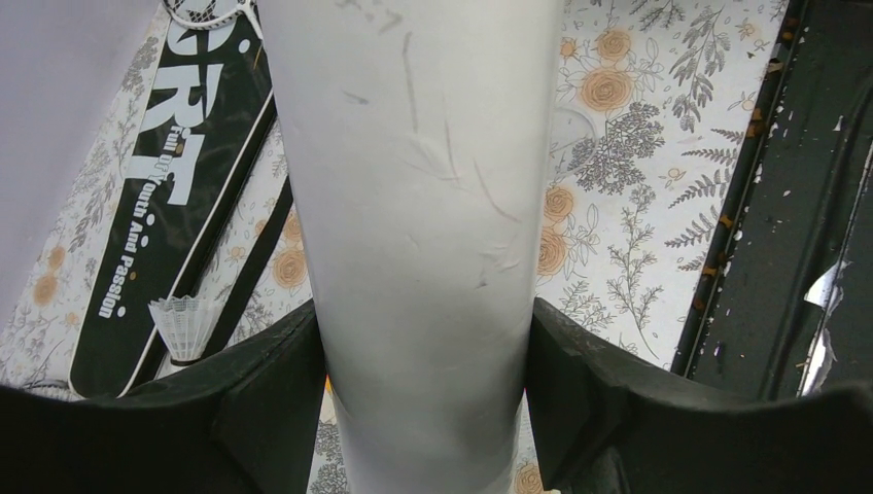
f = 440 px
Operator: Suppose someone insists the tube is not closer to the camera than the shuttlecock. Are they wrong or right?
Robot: wrong
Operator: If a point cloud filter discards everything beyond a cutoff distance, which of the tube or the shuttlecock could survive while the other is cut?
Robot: the tube
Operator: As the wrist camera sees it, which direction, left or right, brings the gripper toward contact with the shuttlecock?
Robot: left
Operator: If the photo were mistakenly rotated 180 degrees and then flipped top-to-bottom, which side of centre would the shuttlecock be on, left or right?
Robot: right
